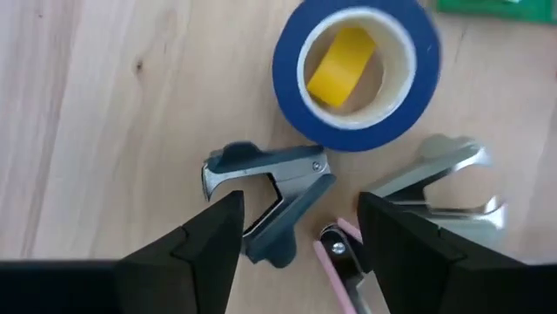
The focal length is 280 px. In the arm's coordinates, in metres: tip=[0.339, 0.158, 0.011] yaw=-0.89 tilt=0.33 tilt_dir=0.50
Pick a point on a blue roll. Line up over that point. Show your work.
Blue roll: at (357, 73)
Where the gripper would land: (301, 201)
Gap right in the picture ≈ 0.022 m
Gap up in the picture ≈ 0.053 m
Picture right, in the arm's axes = (cos(yaw), sin(yaw)) = (cos(-0.89), sin(-0.89)) = (0.629, -0.777)
Picture up, in the arm's axes = (-sin(yaw), cos(yaw)) = (0.777, 0.629)
Move = gap right × picture right + gap up × picture up = 0.022 × (0.629, -0.777) + 0.053 × (0.777, 0.629) = (0.055, 0.016) m
Goal = tip + move = (0.339, 0.158) + (0.055, 0.016) = (0.394, 0.174) m
Length of the move = √(0.055² + 0.016²) = 0.057 m
Lined up before the move (within 0.02 m)? 0.057 ≥ 0.02, so no
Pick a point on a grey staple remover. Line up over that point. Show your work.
Grey staple remover: at (298, 174)
Where the gripper would land: (301, 201)
Gap right in the picture ≈ -0.002 m
Gap up in the picture ≈ 0.012 m
Picture right, in the arm's axes = (cos(yaw), sin(yaw)) = (cos(-0.89), sin(-0.89)) = (0.629, -0.777)
Picture up, in the arm's axes = (-sin(yaw), cos(yaw)) = (0.777, 0.629)
Move = gap right × picture right + gap up × picture up = -0.002 × (0.629, -0.777) + 0.012 × (0.777, 0.629) = (0.008, 0.009) m
Goal = tip + move = (0.339, 0.158) + (0.008, 0.009) = (0.347, 0.167) m
Length of the move = √(0.008² + 0.009²) = 0.012 m
Lined up before the move (within 0.02 m)? 0.012 < 0.02, so yes
